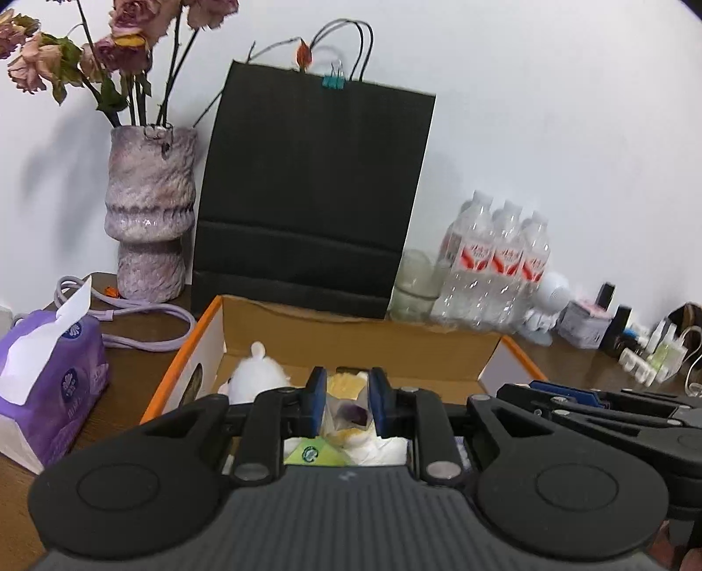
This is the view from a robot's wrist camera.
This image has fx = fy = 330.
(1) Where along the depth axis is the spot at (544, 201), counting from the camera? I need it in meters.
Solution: about 0.508 meters
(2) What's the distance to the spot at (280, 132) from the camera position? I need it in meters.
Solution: about 0.337 meters
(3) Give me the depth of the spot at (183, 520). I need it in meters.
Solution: about 0.041 meters
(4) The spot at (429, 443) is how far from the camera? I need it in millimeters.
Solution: about 69 millimeters
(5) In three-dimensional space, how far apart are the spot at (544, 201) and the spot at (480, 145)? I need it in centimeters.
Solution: about 17.0 centimeters
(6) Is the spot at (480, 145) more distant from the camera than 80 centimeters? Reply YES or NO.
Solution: NO
